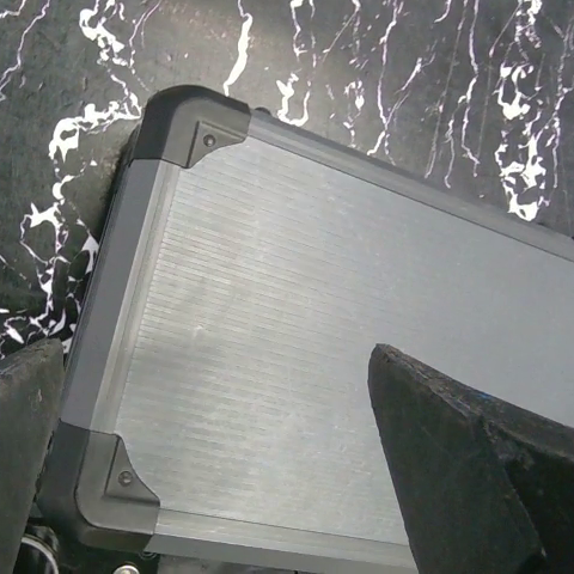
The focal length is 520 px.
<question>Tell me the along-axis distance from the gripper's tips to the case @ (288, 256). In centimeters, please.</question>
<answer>~9.2 cm.</answer>
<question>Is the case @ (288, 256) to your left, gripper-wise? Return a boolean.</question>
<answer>False</answer>
